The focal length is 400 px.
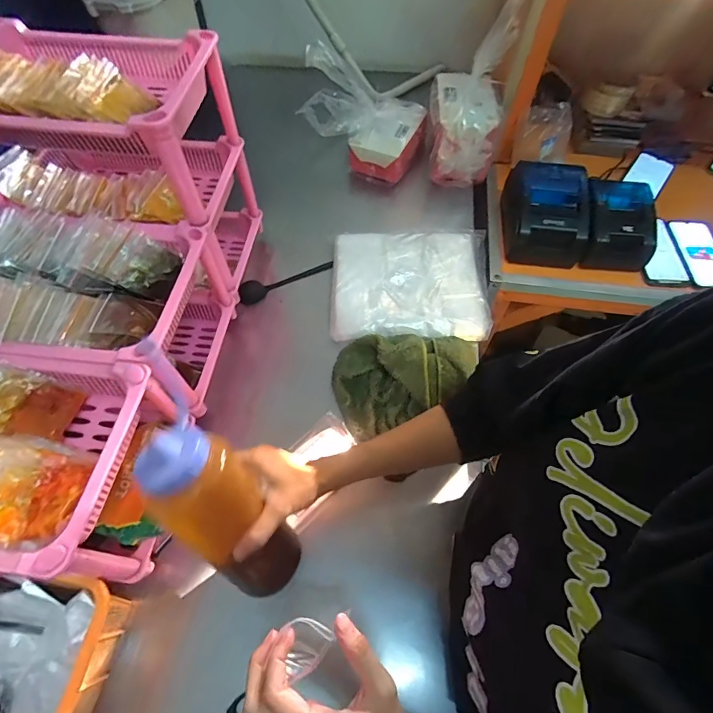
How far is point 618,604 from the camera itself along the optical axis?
0.188 m

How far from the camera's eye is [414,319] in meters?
0.646

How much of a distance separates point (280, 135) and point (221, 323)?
2.672 feet

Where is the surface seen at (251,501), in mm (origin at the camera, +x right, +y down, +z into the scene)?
(-101, 139, 387)

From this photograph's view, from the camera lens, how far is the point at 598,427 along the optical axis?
10.88 inches

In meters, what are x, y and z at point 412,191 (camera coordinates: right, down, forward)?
(0.120, -0.354, 0.866)

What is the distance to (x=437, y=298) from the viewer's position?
2.238 ft

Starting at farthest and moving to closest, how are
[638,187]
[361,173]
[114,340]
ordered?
[361,173] → [638,187] → [114,340]

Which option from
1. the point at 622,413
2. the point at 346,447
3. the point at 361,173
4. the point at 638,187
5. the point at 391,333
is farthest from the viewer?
the point at 361,173

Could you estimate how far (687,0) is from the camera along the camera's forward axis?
2.168 feet

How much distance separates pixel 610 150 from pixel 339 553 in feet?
3.204

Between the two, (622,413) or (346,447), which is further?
(346,447)

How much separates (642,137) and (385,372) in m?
0.828

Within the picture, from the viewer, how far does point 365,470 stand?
43.3 cm

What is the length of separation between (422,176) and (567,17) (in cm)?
32.3

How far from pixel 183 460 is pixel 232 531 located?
0.093 m

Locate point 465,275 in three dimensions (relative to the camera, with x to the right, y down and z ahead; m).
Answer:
(0.185, -0.137, 0.689)

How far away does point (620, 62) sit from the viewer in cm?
82.3

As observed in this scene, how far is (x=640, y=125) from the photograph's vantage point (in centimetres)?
89.1

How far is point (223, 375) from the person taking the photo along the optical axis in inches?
26.94

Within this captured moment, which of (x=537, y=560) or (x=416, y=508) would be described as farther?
(x=416, y=508)

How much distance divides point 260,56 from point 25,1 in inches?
25.86

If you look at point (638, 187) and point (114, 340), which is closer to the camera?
point (114, 340)
